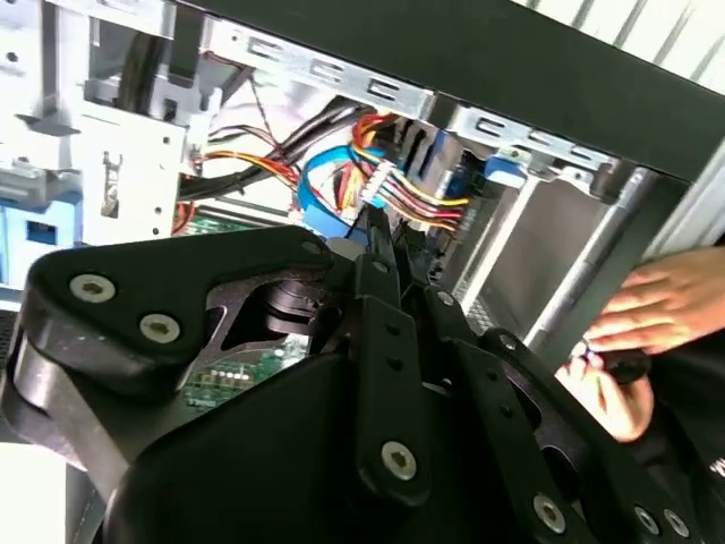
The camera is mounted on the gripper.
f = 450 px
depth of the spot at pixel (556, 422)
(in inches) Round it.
Approximately 4 in.

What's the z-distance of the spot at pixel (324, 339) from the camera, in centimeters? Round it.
It's 11 cm away.

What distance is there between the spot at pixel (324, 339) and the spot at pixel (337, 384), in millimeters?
That's roughly 29 mm.

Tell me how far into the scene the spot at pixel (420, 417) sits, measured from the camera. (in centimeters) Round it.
About 7 cm.

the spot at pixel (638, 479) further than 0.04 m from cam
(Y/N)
Y

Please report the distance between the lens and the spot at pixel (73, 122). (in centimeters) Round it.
The depth is 17 cm.

